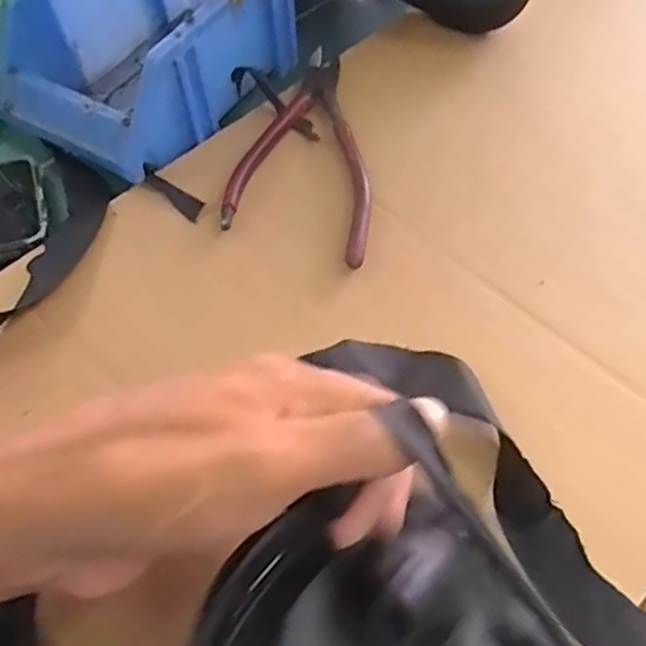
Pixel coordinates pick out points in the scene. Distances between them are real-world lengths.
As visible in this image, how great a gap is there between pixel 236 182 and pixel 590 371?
0.210m

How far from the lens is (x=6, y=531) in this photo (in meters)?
0.157

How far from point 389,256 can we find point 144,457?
0.694 feet

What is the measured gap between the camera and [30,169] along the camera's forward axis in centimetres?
39.2

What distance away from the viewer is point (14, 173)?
386 mm

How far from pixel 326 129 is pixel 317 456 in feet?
0.893

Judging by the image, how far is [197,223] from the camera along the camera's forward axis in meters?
0.360

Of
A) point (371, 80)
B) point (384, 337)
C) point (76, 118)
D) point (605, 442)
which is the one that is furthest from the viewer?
point (371, 80)

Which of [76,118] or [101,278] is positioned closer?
[101,278]

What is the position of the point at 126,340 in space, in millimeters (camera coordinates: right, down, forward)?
(-99, 9, 330)

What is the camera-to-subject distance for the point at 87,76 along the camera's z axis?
44.3cm

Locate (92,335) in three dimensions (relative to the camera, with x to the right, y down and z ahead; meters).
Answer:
(-0.114, 0.006, 0.328)

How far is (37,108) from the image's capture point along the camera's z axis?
0.392 meters

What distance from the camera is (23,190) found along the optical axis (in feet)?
1.236

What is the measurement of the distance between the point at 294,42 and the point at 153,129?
0.444 feet

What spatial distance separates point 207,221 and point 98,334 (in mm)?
85

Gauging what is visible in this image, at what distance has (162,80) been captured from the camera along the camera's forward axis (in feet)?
1.157

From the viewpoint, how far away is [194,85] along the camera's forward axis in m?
0.374

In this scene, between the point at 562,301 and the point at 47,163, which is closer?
the point at 562,301

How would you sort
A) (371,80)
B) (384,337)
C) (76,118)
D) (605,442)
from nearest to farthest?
1. (605,442)
2. (384,337)
3. (76,118)
4. (371,80)

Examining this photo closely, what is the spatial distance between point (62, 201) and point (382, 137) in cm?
19.2

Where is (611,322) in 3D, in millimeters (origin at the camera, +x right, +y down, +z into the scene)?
(140, 0, 321)

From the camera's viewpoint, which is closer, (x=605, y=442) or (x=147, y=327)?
(x=605, y=442)
